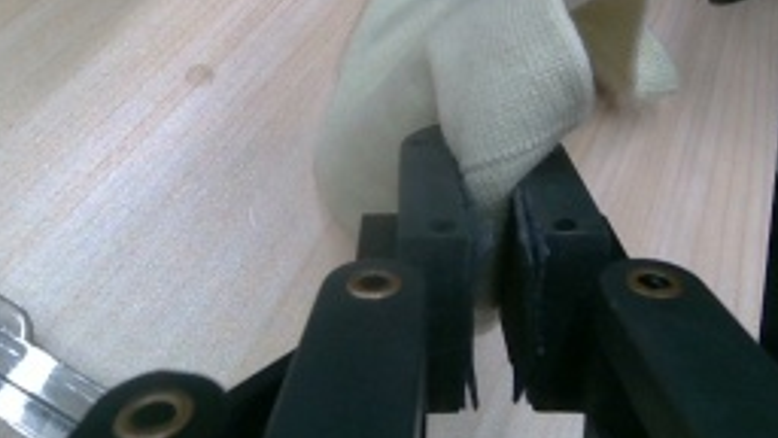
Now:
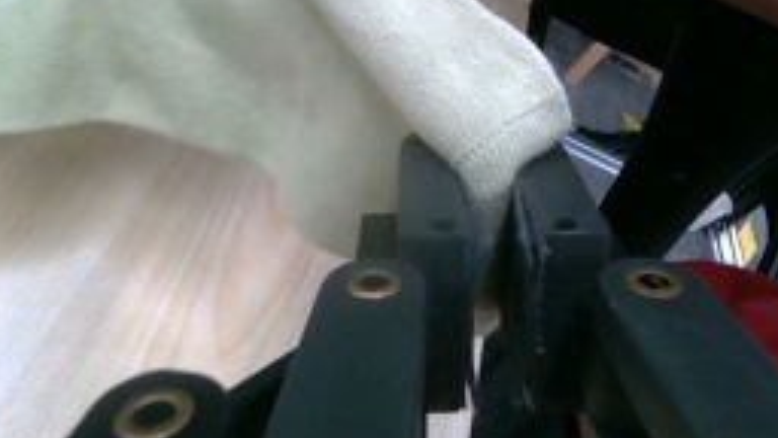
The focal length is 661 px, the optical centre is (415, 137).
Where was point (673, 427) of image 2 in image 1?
on the gripper
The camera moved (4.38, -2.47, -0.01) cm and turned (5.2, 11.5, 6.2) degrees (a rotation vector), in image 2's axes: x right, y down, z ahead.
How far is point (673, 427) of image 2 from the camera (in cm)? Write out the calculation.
Match in image 1: it moves with the camera, so can't triangulate
Estimated depth ~ 5.2 cm
